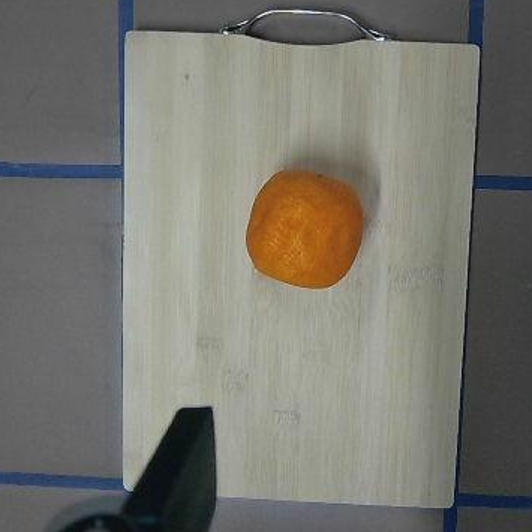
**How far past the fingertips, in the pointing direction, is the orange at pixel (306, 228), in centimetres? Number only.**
25.5

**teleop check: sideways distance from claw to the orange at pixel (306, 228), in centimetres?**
left 5.0

